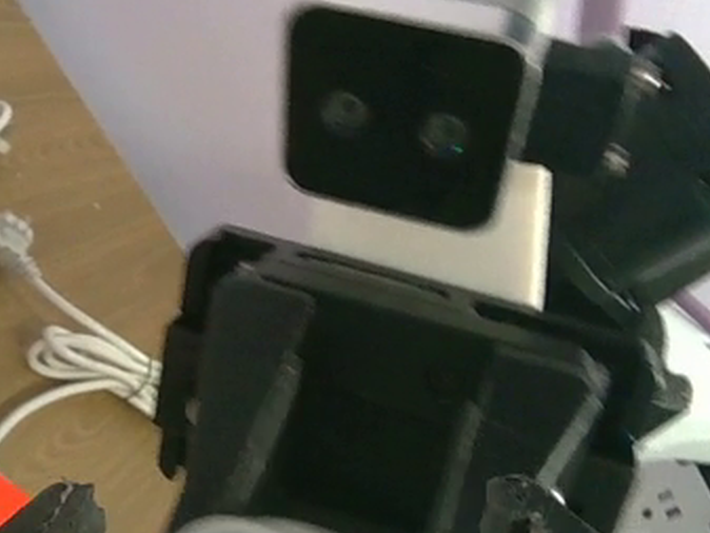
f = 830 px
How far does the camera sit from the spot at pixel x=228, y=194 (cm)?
Approximately 84.9 centimeters
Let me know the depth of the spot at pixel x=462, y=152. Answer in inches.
Approximately 5.6 inches
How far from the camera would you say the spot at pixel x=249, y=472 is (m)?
Approximately 0.125 meters
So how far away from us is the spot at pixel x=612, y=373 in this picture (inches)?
Approximately 6.6 inches
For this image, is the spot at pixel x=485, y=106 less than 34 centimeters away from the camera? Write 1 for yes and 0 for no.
1
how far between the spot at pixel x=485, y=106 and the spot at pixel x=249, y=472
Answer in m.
Approximately 0.069 meters
